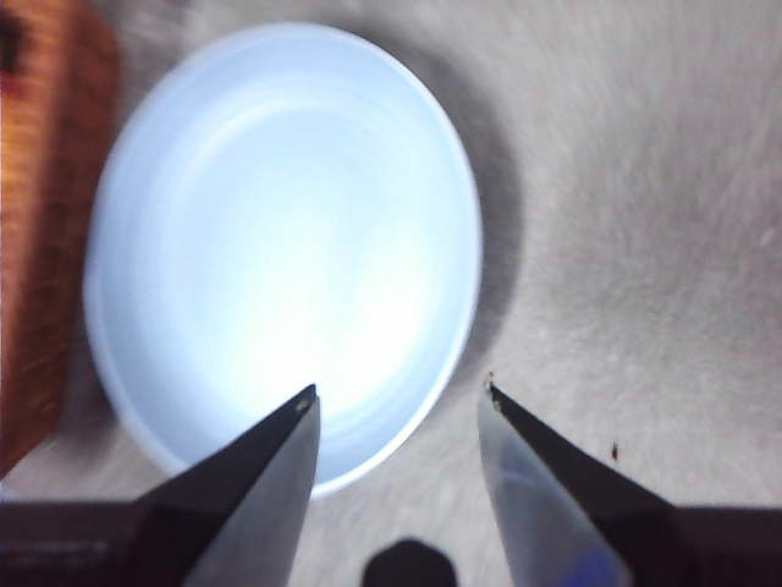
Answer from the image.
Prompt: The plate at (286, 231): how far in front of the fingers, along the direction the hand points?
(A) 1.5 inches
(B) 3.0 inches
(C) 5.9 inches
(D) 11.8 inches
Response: (C)

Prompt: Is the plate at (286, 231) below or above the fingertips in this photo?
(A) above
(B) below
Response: (A)

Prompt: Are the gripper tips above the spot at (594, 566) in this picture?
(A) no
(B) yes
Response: (B)

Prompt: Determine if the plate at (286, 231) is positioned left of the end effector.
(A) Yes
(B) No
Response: (A)

